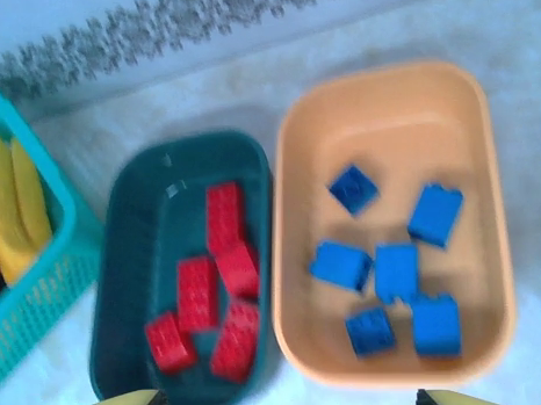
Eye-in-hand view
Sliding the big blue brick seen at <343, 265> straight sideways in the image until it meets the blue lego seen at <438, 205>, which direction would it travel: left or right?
right
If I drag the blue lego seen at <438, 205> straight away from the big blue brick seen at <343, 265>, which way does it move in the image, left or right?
right
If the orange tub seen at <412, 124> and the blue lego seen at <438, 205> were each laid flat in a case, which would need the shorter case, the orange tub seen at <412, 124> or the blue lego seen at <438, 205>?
the blue lego
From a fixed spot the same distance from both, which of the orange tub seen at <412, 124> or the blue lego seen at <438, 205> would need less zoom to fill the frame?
the orange tub
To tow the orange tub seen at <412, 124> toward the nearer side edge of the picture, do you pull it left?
no
